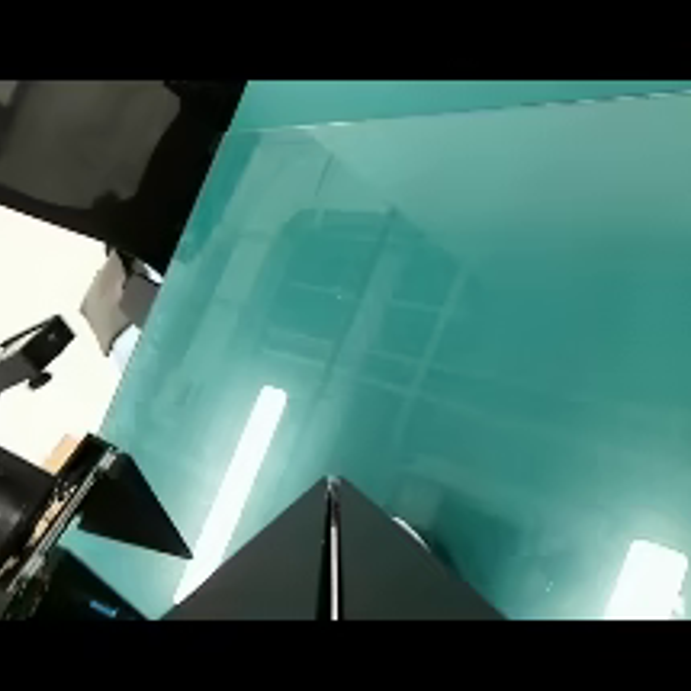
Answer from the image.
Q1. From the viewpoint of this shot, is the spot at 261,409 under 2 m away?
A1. yes

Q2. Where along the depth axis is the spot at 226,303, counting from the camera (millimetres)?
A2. 877

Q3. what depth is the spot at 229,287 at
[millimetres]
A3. 885

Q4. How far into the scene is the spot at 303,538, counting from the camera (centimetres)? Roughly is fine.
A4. 13

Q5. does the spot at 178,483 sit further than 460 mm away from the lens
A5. yes

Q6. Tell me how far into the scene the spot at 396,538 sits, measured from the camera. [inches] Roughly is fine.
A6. 5

